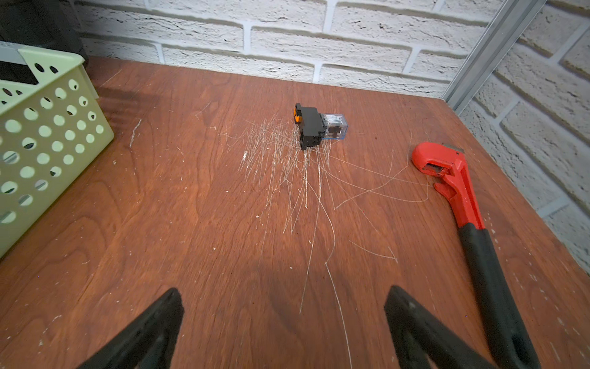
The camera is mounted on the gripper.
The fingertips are 0.068 meters off the table.
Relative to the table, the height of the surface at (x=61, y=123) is 0.044 meters.
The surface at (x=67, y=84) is 0.066 meters above the table.
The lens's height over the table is 0.173 meters.
